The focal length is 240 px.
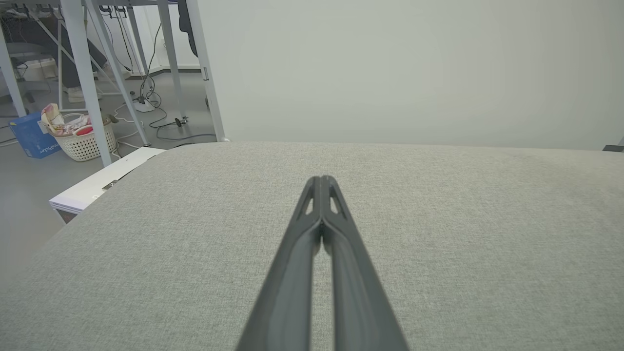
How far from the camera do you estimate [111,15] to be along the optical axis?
1.853 m

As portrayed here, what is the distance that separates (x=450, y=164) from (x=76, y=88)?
109.52 inches

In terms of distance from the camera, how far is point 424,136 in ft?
2.260

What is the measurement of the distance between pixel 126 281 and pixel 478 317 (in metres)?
0.322

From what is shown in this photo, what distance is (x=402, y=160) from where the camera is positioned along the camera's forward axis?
0.403 m

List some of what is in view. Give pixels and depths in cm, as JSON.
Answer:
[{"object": "laundry basket", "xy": [80, 134], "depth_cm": 112.5}]

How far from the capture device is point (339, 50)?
0.591 metres

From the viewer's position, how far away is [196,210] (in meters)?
0.301

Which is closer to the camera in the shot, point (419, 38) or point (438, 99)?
point (419, 38)

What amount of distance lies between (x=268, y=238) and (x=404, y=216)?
0.161 meters

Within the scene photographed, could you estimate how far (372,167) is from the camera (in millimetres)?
380

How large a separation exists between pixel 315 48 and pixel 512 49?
47.0 cm

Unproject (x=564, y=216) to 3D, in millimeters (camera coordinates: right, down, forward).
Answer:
(312, 62, 282)

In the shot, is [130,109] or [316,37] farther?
[130,109]

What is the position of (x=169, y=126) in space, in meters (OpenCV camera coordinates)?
(-0.937, -0.259, 1.526)

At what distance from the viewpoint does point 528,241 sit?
0.824 feet

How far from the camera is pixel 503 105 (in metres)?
0.617

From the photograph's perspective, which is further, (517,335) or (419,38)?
(419,38)
